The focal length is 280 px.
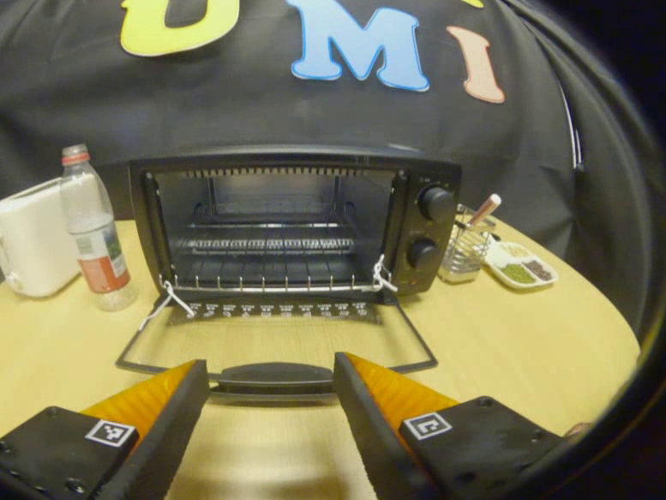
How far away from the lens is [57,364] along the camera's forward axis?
159mm

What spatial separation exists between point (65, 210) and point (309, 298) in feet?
1.058

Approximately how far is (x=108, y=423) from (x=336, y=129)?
64.9 centimetres

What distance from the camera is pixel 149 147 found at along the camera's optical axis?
18.45 inches

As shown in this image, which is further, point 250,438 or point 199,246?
point 199,246

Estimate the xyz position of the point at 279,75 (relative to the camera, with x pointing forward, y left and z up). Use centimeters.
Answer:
(47.7, 8.6, 43.1)

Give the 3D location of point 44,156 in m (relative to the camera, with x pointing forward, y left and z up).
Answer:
(0.358, 0.707, 0.281)

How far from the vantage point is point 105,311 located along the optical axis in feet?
0.859

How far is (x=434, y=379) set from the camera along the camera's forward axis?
0.242 m

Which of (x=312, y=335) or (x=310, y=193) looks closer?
(x=312, y=335)

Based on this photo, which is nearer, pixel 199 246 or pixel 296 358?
pixel 296 358

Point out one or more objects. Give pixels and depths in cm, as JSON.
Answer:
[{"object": "door handle", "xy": [274, 376], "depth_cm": 22.0}]

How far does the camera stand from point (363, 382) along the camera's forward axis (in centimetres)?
11.6

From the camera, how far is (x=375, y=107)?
568 millimetres

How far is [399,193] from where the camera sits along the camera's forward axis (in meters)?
0.276

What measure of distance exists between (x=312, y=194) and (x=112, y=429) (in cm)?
48.4

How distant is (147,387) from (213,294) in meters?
0.235

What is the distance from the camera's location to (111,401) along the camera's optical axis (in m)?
0.068
